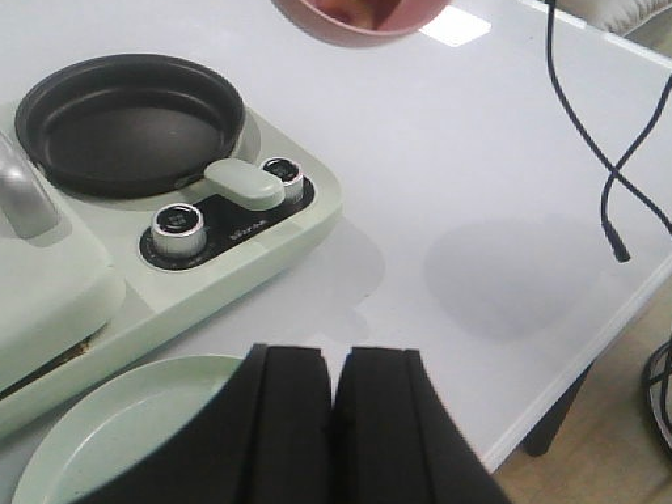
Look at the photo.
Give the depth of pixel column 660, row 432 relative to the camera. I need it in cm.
Roughly 133.9 cm
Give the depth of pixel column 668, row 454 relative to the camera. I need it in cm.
Roughly 131.2 cm
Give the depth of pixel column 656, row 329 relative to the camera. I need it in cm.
Roughly 156.0 cm
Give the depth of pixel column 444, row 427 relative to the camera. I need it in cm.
Roughly 9.1 cm
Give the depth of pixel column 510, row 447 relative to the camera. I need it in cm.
Roughly 41.0 cm
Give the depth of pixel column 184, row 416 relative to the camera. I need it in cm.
Roughly 39.6 cm
